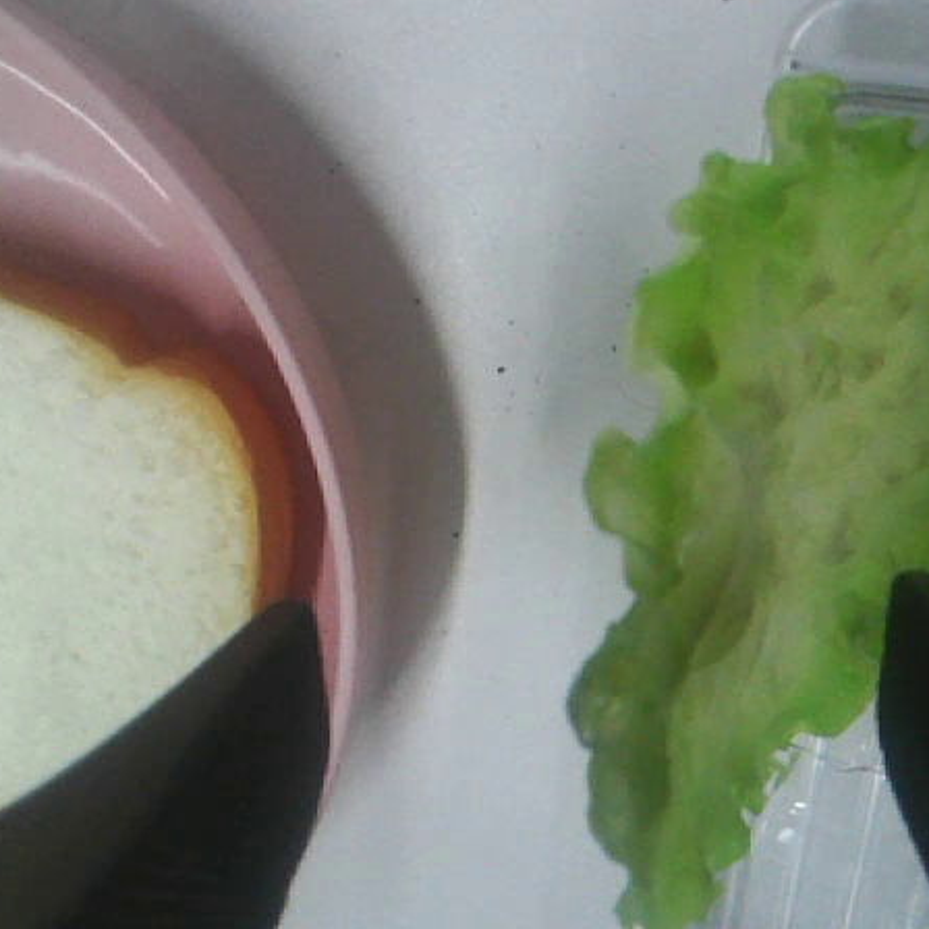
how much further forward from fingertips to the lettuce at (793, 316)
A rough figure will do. 3 cm forward.
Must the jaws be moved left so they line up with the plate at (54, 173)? yes
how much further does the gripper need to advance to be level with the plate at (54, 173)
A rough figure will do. 8 cm.
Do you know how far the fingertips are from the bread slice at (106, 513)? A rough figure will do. 10 cm away.
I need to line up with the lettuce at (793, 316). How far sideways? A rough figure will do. Roughly 3 cm to the right for the lettuce at (793, 316).
